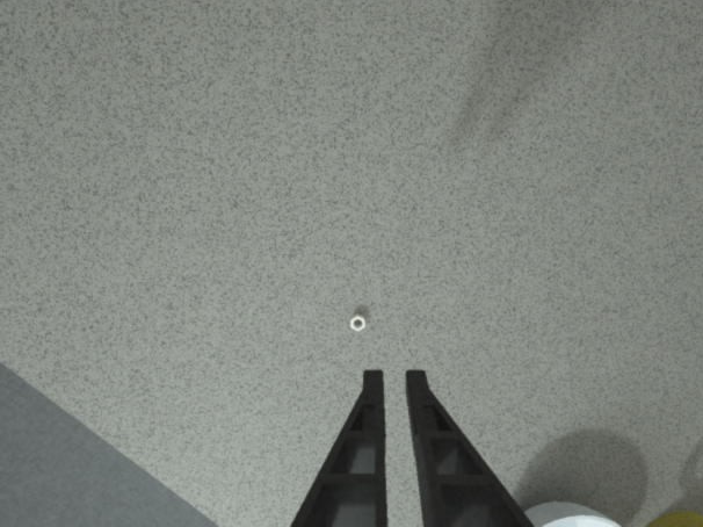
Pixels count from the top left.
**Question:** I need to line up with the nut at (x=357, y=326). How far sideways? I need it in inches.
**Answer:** Left by 0.8 in

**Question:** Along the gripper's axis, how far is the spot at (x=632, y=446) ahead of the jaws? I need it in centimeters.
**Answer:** 9.2 cm

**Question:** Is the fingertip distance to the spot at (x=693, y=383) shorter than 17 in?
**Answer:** Yes

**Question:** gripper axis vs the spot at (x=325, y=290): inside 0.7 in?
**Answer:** No

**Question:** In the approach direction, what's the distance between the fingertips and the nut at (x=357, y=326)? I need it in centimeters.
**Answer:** 8.3 cm

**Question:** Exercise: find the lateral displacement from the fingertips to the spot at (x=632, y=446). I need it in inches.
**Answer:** Right by 8.2 in

